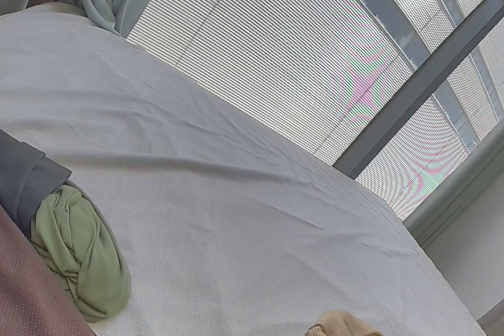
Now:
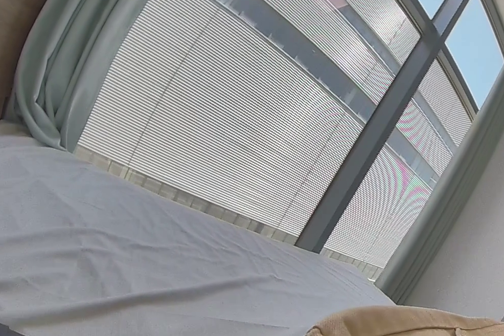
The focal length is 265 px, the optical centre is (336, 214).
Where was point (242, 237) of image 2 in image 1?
[284, 144]
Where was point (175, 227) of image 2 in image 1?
[222, 119]
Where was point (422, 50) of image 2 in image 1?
[496, 1]
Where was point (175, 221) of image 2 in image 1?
[222, 114]
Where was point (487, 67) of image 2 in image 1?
out of view
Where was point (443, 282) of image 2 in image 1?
[467, 239]
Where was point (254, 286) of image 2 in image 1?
[294, 186]
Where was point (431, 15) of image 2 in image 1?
out of view
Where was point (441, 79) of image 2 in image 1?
out of view
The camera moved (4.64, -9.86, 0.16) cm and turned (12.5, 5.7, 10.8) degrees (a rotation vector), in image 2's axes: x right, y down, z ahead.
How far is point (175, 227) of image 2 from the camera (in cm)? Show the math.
Same point in image 1: (222, 119)
Lens distortion: too large to triangulate
Depth by eye ≈ 78.3 cm
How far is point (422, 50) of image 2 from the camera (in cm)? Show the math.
Same point in image 1: (496, 1)
Lens distortion: too large to triangulate
Depth by eye ≈ 152.5 cm
